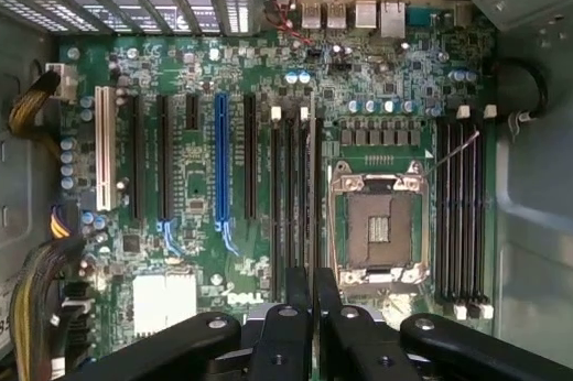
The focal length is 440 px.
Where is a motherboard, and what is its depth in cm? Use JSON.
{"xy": [228, 161], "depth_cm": 31.6}
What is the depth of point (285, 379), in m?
0.08
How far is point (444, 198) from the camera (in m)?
0.33
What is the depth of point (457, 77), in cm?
31.9
